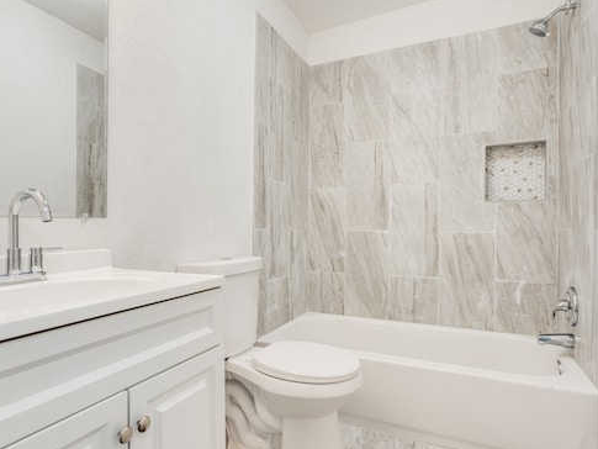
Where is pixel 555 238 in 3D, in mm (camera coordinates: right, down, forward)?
(1475, 81, 2211)

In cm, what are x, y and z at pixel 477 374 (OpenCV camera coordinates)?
(79, 67, 170)

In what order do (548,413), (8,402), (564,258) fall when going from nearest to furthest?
(8,402) < (548,413) < (564,258)

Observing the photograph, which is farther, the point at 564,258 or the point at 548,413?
the point at 564,258

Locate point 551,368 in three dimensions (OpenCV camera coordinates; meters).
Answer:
(1.34, 0.76, 2.04)

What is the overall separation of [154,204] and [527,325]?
2.20m

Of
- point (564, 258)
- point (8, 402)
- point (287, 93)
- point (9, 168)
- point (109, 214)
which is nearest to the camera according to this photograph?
point (8, 402)

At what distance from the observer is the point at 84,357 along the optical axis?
0.67m

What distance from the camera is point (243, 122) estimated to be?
2.04 meters

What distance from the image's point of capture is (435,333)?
2.37 meters

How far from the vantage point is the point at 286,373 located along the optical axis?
1.43 m

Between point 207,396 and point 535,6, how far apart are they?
2712 millimetres

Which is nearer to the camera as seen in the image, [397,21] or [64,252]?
[64,252]

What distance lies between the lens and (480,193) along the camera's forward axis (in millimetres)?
2379

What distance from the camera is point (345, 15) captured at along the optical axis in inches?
104

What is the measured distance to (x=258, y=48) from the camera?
7.08ft

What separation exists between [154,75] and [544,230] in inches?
87.7

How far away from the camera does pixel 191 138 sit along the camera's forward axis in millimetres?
1642

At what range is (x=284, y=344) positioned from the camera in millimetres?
1721

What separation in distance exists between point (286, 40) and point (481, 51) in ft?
4.06

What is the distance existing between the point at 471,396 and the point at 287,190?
1541mm

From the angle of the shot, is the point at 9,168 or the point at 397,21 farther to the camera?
the point at 397,21

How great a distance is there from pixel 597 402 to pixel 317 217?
1827mm
